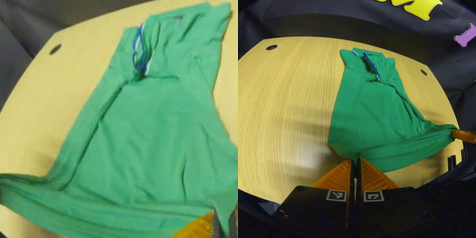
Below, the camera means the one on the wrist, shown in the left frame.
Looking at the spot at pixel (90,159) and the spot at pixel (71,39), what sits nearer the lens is the spot at pixel (90,159).
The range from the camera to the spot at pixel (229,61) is 13 inches.
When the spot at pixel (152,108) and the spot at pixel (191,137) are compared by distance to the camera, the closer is the spot at pixel (191,137).
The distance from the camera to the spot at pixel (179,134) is 12 inches.
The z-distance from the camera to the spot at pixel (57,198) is 12 inches.
